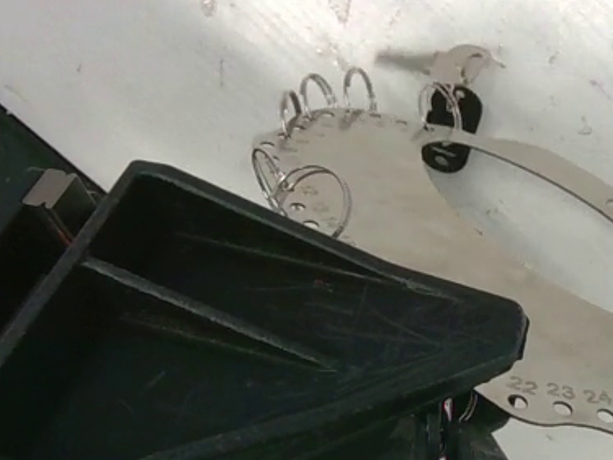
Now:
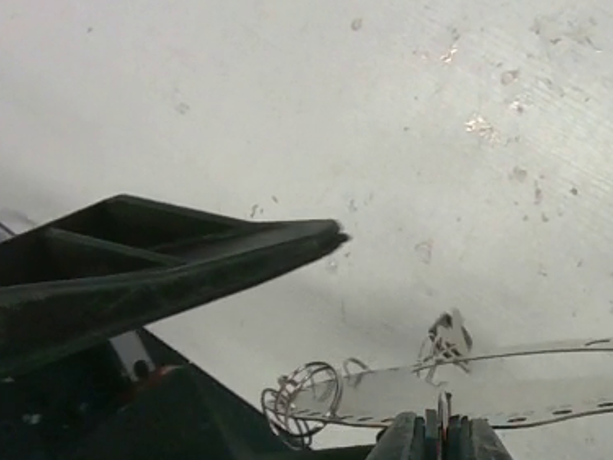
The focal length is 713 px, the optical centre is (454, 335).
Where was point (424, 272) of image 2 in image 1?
[337, 35]
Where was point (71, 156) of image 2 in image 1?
out of view
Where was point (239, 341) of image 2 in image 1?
[76, 94]
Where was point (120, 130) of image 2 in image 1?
out of view
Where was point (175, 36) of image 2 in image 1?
out of view
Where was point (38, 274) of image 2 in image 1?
moved
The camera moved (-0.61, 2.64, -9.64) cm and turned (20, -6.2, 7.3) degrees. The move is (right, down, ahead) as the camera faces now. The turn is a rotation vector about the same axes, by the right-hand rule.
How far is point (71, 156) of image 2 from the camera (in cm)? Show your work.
In image 1: out of view, so can't triangulate
Estimated depth ≈ 47.7 cm
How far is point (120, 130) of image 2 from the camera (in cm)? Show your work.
In image 1: out of view, so can't triangulate
Estimated depth ≈ 46.7 cm
